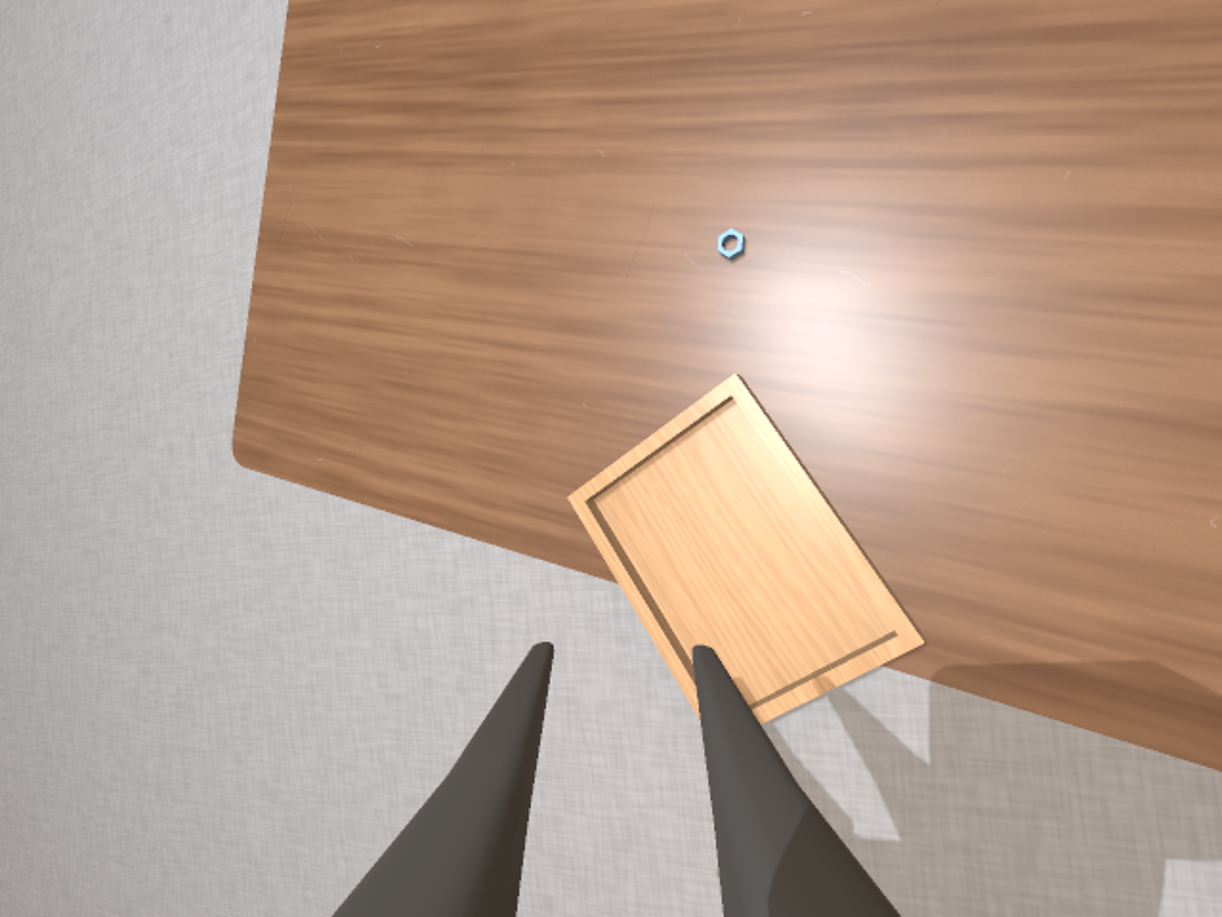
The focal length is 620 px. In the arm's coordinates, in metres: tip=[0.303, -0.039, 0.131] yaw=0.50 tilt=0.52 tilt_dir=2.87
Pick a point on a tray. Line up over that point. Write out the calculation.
Tray: pixel (741, 556)
Going straight down, the gripper lands at: (748, 556)
Error right in the image ~ -0.003 m
Error up in the image ~ -0.001 m
Image right, in the arm's axes = (cos(yaw), sin(yaw)) = (cos(0.50), sin(0.50)) = (0.878, 0.479)
Image up, in the arm's axes = (-sin(yaw), cos(yaw)) = (-0.479, 0.878)
Move = error right * image right + error up * image up = -0.003 * (0.878, 0.479) + (-0.001) * (-0.479, 0.878) = (-0.002, -0.002) m
New position = tip + move = (0.303, -0.039) + (-0.002, -0.002) = (0.301, -0.041) m
Distance to move = sqrt((-0.002)**2 + (-0.002)**2) = 0.003 m
Lined up before the move (within 0.02 m)? 0.003 < 0.02, so yes
